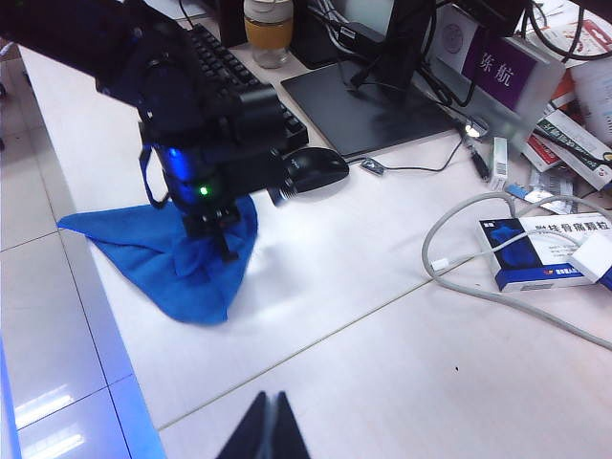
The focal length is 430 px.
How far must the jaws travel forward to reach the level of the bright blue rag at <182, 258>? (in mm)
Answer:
343 mm.
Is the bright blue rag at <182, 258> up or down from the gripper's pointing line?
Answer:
Down.
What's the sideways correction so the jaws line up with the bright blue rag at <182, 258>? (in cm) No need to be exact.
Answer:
Left 15 cm.
